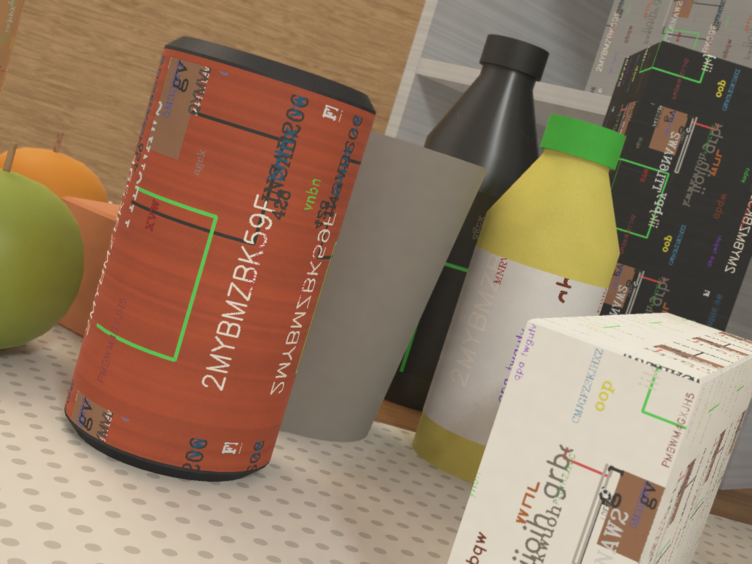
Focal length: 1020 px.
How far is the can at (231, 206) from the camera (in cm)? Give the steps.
Physical span ≈ 12.1 cm
Edge pixels: (152, 471), (276, 61)
Span in pixels = sqrt((276 - 152)^2 + (471 - 61)^2) = 428 px
Distance from the camera = focal length * physical span / span in pixels = 1020 * 12.1 / 428 = 28.8 cm
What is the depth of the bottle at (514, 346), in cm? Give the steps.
Physical span ≈ 14.0 cm
Edge pixels: (470, 482), (589, 123)
Span in pixels = sqrt((589 - 470)^2 + (482 - 123)^2) = 378 px
Distance from the camera = focal length * physical span / span in pixels = 1020 * 14.0 / 378 = 37.8 cm
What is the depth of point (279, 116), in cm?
27.7
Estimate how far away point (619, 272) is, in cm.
45.1
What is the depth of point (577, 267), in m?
0.370
